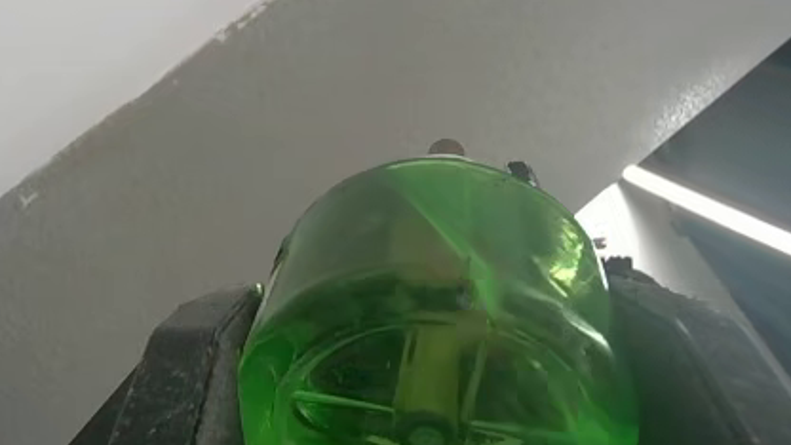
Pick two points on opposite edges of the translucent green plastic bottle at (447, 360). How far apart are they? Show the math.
Physical size: about 3.9 cm
Edges: (242, 408), (607, 324)
Size in the image = sqrt((607 - 242)^2 + (408 - 324)^2) = 375 px
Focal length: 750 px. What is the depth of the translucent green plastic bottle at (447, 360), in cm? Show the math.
Depth = focal length * physical size / size in the image = 750 * 3.9 / 375 = 7.8 cm
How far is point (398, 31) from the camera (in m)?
0.67
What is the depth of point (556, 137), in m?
0.72
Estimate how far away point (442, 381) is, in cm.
7.4
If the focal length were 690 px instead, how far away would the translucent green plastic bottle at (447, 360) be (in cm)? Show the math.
Depth = focal length * physical size / size in the image = 690 * 3.9 / 375 = 7.2 cm
